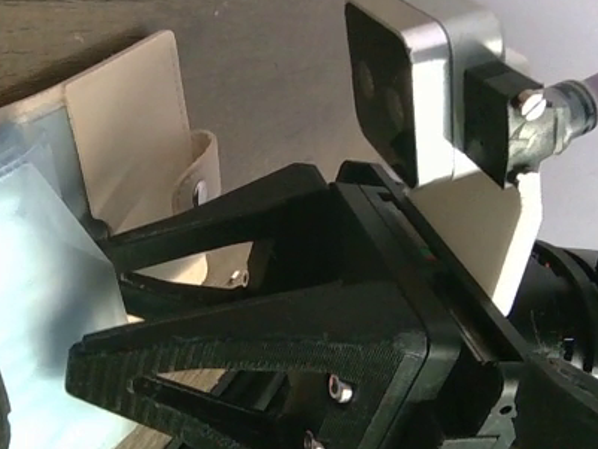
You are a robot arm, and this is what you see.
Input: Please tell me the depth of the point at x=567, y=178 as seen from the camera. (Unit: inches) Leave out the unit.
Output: 25.5
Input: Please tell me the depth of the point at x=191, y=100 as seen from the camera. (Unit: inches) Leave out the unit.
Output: 8.7
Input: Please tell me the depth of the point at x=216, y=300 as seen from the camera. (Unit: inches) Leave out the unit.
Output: 7.4
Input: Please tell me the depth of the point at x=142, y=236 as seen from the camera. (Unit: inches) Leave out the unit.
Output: 6.4
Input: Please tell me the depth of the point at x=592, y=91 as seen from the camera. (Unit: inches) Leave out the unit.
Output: 4.9
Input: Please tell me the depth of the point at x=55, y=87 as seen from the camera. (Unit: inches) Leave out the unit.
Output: 5.8
